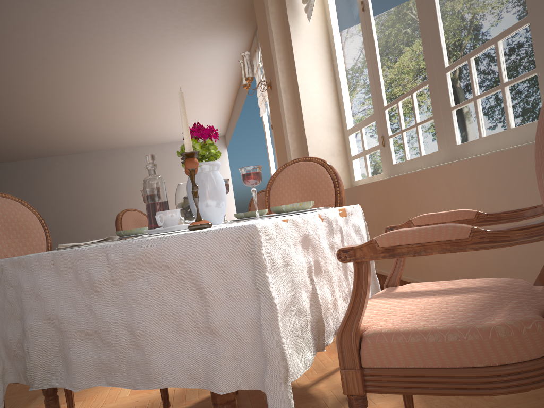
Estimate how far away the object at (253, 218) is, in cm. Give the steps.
Edge pixels: (228, 221), (279, 214)
Real span: about 17.3 cm
Span in the image = sqrt((279 - 228)^2 + (221 - 214)^2) = 51 px
Focal length: about 470 px
Distance = focal length * real span / span in the image = 470 * 17.3 / 51 = 159.4 cm
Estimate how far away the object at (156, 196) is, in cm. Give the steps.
Edge pixels: (146, 154), (160, 227)
Real span: about 20.6 cm
Span in the image = sqrt((160 - 146)^2 + (227 - 154)^2) = 74 px
Distance = focal length * real span / span in the image = 470 * 20.6 / 74 = 130.8 cm
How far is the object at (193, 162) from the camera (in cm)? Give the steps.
Edge pixels: (181, 90), (195, 230)
Real span: about 33.5 cm
Span in the image = sqrt((195 - 181)^2 + (230 - 90)^2) = 141 px
Distance = focal length * real span / span in the image = 470 * 33.5 / 141 = 111.7 cm
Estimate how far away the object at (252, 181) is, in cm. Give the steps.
Edge pixels: (254, 165), (256, 218)
Real span: about 13.6 cm
Span in the image = sqrt((256 - 254)^2 + (218 - 165)^2) = 53 px
Distance = focal length * real span / span in the image = 470 * 13.6 / 53 = 120.6 cm
